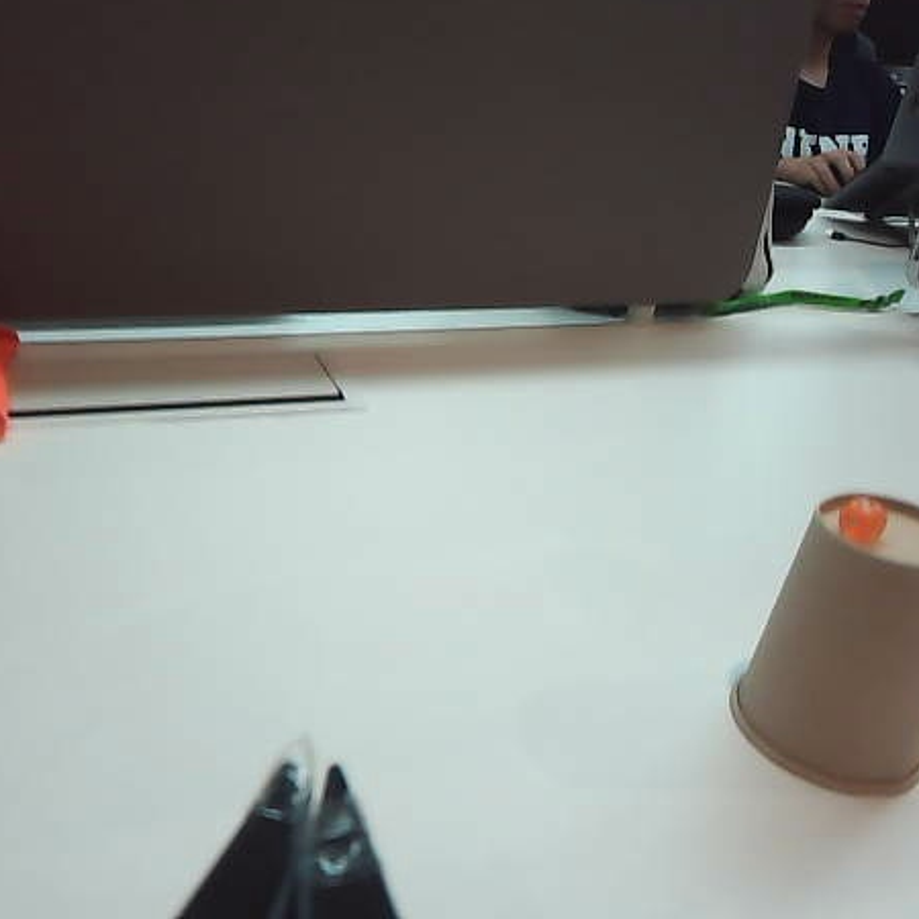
**Looking at the image, is the orange die located at <866, 519> situated on the gripper's left or right?
(1) right
(2) left**
(1)

**Looking at the image, is the cup located at <850, 646> situated on the gripper's left or right?
(1) right
(2) left**
(1)

